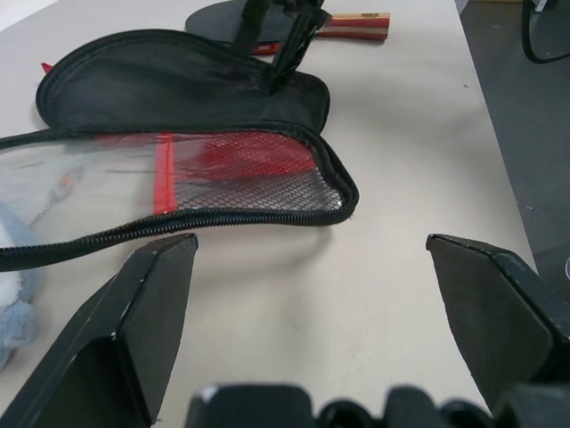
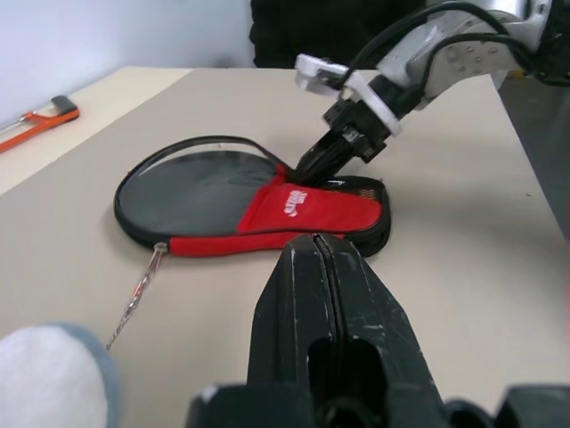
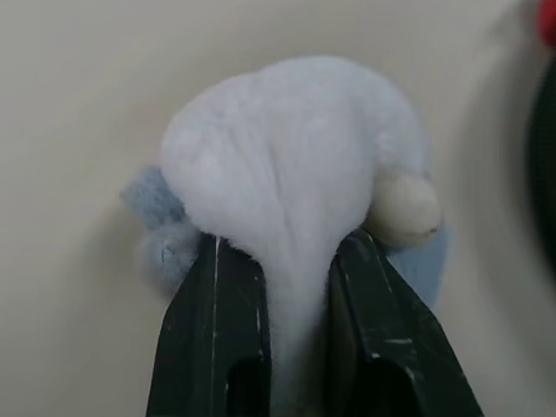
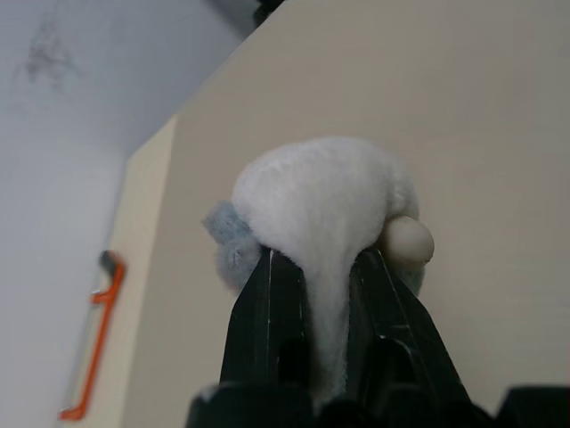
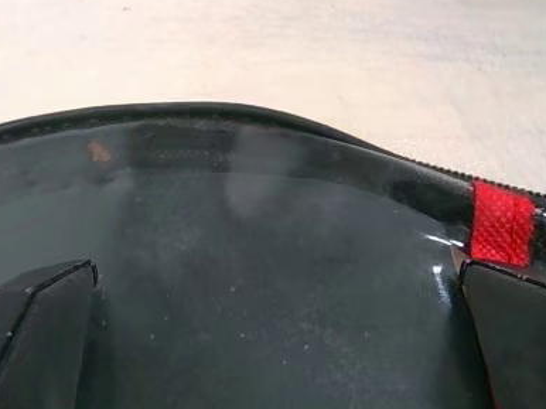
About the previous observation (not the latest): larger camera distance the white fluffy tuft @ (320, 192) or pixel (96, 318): pixel (96, 318)
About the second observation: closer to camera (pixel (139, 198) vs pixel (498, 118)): pixel (139, 198)
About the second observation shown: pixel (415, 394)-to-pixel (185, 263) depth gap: 9.9 inches
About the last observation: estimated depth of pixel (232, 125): 4.8 inches
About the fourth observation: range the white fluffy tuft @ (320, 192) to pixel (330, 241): 0.5 inches
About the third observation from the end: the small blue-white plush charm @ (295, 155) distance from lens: 3.2 inches
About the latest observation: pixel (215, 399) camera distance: 3.6 inches
